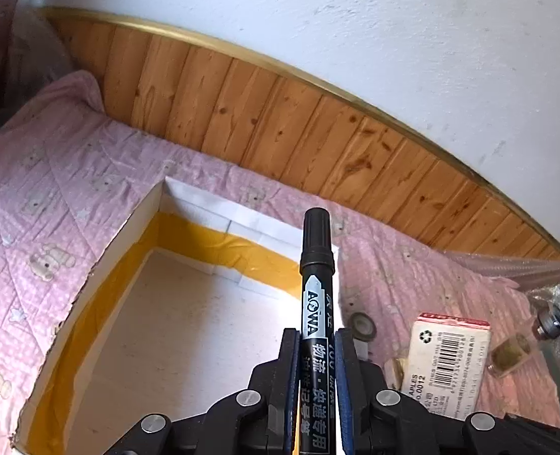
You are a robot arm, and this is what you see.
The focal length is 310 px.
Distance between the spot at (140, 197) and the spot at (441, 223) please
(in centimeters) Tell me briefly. Roughly 66.1 centimeters in a straight line.
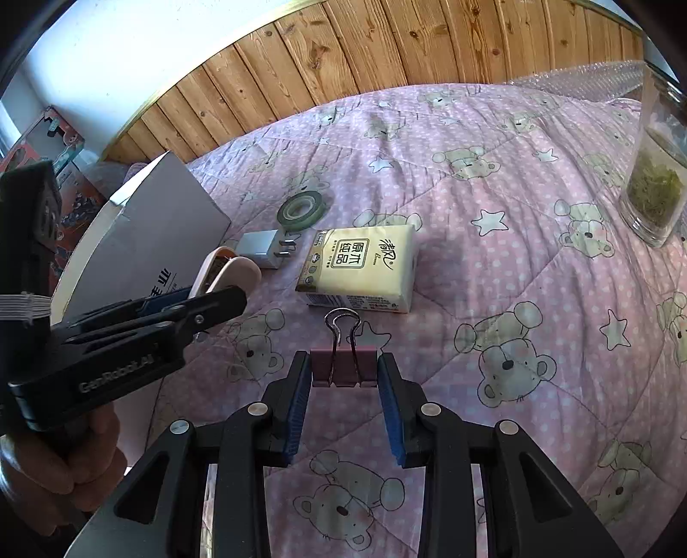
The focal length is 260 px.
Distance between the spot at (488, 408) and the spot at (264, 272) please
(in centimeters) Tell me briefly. Roughly 20.2 centimeters in a straight line.
